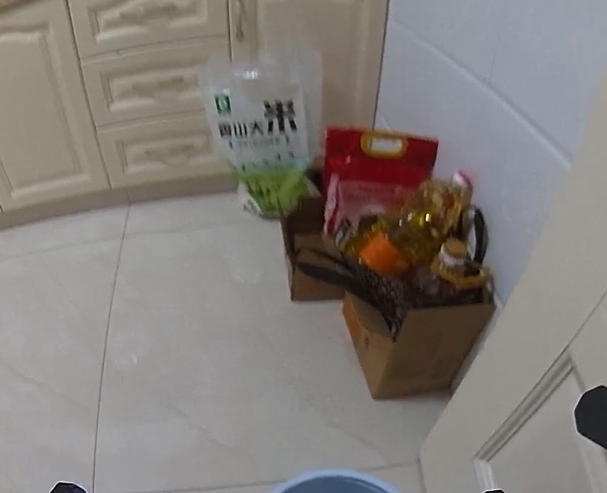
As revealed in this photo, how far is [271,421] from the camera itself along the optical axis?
815 mm

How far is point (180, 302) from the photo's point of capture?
1020 mm

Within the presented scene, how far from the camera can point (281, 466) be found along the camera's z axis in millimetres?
749

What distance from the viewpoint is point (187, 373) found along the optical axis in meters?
0.887
